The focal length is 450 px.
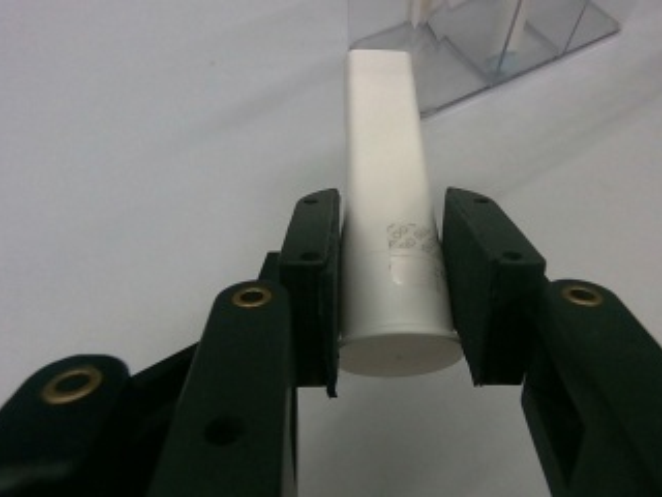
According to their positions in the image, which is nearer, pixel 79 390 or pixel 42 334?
pixel 79 390

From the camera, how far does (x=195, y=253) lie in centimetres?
16.7

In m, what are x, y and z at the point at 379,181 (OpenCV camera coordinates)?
(0.011, -0.015, 0.098)

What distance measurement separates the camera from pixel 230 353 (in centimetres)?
6.2

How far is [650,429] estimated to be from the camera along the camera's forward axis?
0.047 meters

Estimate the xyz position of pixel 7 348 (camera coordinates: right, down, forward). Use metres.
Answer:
(-0.106, 0.033, 0.154)

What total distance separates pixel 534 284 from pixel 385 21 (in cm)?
20.0

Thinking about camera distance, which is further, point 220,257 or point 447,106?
point 447,106

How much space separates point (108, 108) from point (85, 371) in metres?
0.177

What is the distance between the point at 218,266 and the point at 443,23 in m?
0.166

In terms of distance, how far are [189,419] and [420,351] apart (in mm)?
49

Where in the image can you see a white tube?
(389, 239)

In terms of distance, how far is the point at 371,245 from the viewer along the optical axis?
90mm

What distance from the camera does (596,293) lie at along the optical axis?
6.8 centimetres

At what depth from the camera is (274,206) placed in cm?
17.5

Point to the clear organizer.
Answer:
(487, 40)

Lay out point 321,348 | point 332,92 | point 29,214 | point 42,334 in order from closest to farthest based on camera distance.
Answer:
point 321,348 → point 42,334 → point 29,214 → point 332,92

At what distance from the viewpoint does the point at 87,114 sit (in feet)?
0.678

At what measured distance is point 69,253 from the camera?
171mm
